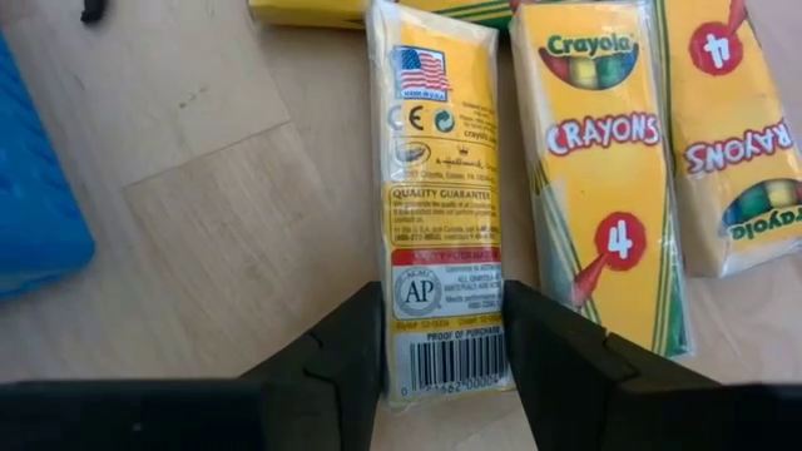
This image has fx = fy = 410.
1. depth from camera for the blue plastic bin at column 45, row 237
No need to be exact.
Around 8 centimetres.
